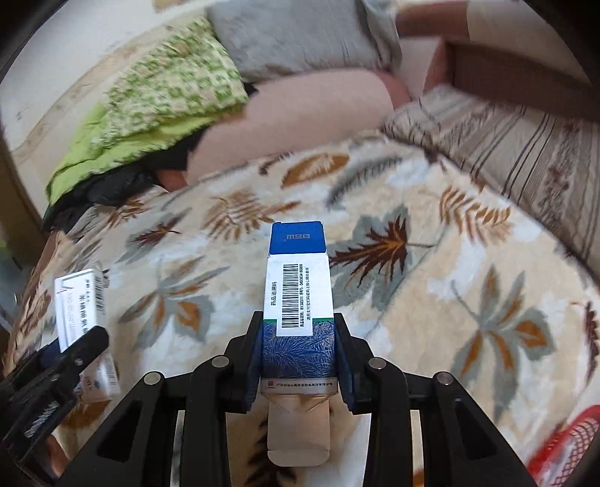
Q: What is the depth value of pixel column 408, row 297? Answer in a sentence.
A: That's 201 millimeters.
Q: Estimate the real-world distance between pixel column 307, row 377 and the blue-and-white box @ column 298, row 296. Tell me briefly.
A: About 41 millimeters.
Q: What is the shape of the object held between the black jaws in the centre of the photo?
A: It is an elongated rectangular box.
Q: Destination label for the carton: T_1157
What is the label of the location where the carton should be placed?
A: The label is T_1157.
Q: Let me know the depth of the blue-and-white box @ column 298, row 296. Tell me briefly.
A: Depth: 115 millimeters.
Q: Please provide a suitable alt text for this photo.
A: Black gripper jaws hold a small carton with a barcode above a leaf-patterned fabric, with cushions in the background.
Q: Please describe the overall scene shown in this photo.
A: The view looks over a piece of furniture covered with a cream fabric printed with brown, orange and grey leaves. A black gripper holds a small carton in the foreground, and another carton is visible at the left. Cushions and folded fabrics, including a green patterned one, lie towards the back.
